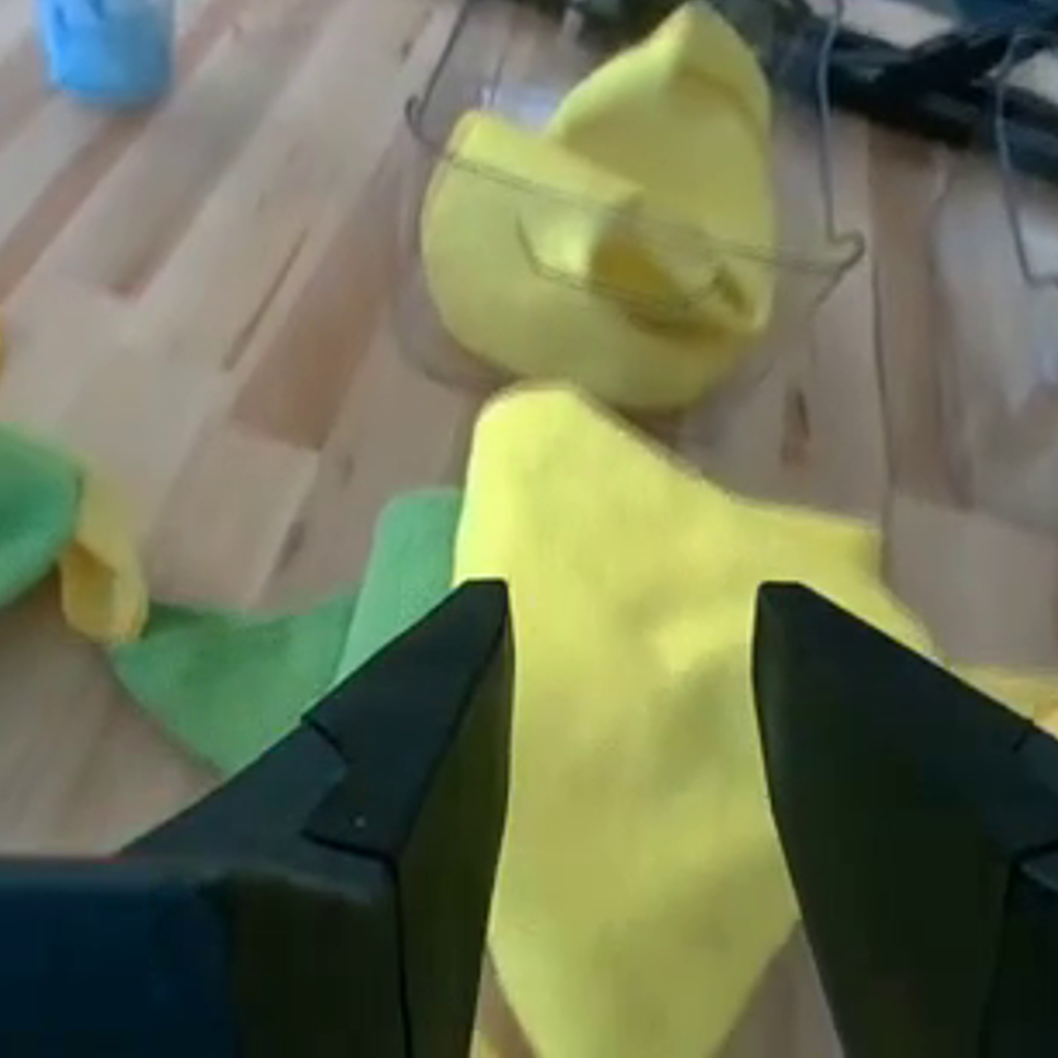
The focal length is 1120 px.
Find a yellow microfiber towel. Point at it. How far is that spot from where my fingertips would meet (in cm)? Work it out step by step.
Where the fingertips would meet: pixel (647, 641), depth ≈ 11.0 cm
Yellow microfiber towel: pixel (648, 907), depth ≈ 28.3 cm
Ahead = object depth - fingertip depth = 28.3 - 11.0 = 17.3 cm
Right of the fingertips ≈ 1.6 cm
Down from the fingertips ≈ 9.8 cm
Total distance = √(ahead² + right² + down²) = √(17.3² + 1.6² + 9.8²) = 19.9 cm
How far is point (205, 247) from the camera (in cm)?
46.9
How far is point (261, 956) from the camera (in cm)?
3.6
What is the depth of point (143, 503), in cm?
38.0
